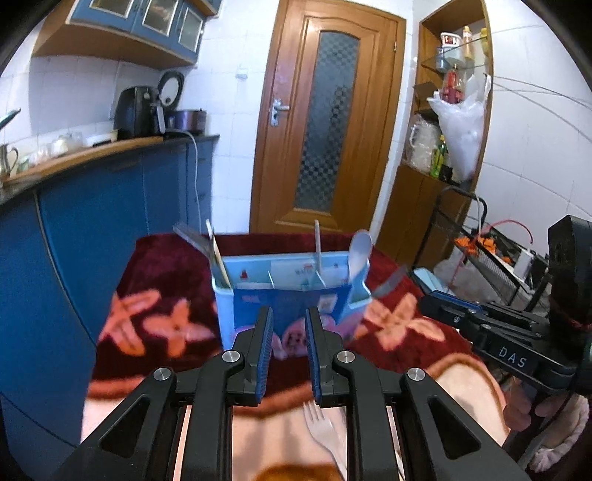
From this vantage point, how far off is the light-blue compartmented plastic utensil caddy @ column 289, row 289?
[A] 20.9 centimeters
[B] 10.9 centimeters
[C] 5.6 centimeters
A
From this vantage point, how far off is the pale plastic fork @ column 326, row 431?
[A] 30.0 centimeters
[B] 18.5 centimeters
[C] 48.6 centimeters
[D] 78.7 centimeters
B
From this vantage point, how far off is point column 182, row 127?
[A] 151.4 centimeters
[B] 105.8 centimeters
B
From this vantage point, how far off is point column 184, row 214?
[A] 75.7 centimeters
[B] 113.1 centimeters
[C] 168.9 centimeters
B
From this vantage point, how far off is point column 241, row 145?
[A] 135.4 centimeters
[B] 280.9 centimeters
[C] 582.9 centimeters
A
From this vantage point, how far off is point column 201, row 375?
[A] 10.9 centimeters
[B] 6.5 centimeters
B
